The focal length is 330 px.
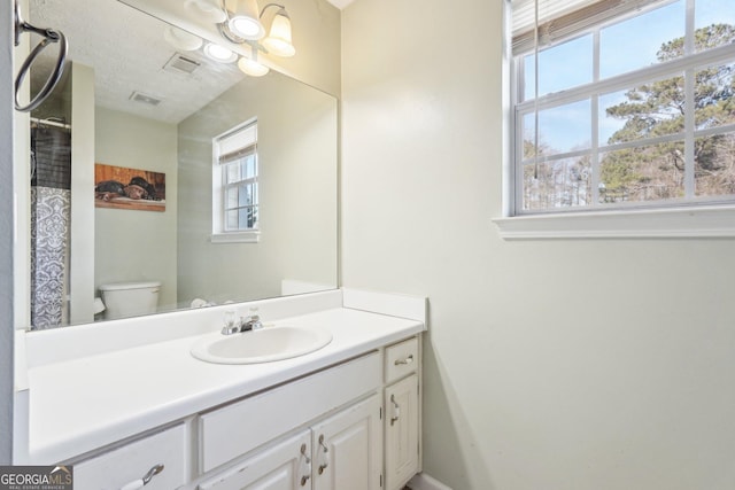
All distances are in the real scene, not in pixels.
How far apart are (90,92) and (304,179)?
95 cm

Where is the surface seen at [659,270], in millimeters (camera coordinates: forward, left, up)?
(979, -868, -75)

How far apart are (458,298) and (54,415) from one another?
4.18 feet

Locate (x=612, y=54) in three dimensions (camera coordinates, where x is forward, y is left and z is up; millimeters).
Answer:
(1135, -844, 656)

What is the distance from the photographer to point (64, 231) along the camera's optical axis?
3.60ft

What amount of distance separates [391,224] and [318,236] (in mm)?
463

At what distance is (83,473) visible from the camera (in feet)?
2.12

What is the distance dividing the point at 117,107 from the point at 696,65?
1894mm

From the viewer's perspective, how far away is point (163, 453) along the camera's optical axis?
0.75 m

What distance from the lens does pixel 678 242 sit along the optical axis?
0.95 meters

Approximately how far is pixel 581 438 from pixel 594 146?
1.01 m

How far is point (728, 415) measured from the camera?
887 mm

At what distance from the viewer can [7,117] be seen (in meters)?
0.45

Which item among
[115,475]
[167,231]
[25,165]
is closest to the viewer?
[115,475]

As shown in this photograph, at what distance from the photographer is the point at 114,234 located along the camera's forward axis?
1.18m

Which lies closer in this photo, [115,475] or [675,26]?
[115,475]

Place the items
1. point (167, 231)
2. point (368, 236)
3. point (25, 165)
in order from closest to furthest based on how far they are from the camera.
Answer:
point (25, 165) < point (167, 231) < point (368, 236)

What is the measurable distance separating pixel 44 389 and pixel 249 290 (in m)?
0.81

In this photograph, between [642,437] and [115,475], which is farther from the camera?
[642,437]

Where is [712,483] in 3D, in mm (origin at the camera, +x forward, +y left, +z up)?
(909, -952, -659)

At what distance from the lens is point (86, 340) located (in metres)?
1.08

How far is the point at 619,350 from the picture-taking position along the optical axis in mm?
1052

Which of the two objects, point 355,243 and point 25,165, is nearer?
point 25,165
